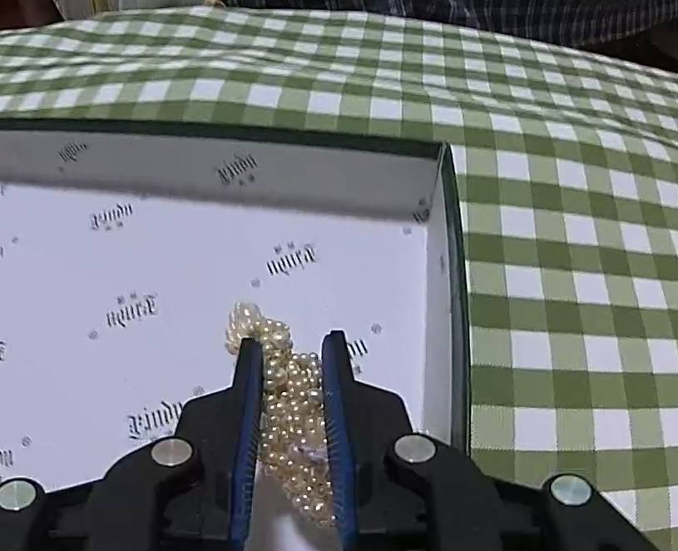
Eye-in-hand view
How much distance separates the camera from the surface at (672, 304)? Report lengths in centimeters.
17.6
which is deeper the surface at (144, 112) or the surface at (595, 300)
surface at (144, 112)
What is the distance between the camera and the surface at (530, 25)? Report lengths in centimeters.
60.6
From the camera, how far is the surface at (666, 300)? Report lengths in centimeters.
17.7
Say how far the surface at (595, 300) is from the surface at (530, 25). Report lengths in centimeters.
57.7
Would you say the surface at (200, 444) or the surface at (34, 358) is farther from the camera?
surface at (34, 358)
